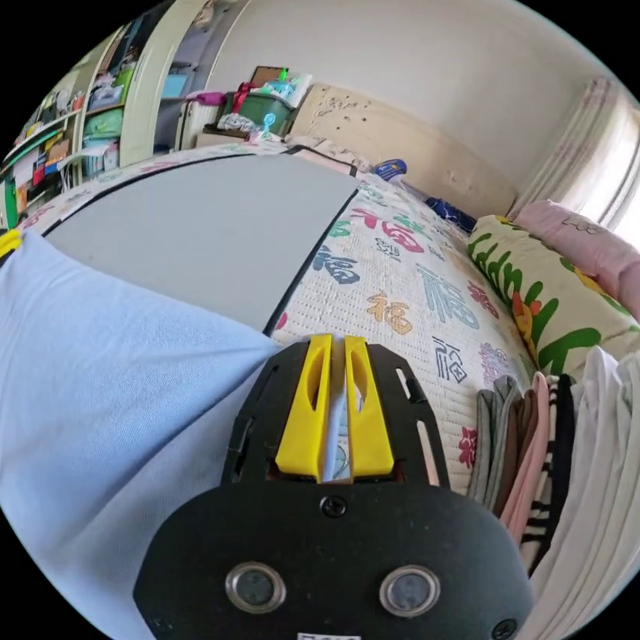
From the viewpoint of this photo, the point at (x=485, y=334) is 0.42 m away.
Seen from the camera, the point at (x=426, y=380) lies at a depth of 0.26 m.
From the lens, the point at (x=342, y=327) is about 0.28 m away.
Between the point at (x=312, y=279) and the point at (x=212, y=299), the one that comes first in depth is the point at (x=212, y=299).
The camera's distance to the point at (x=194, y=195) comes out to 0.38 m.
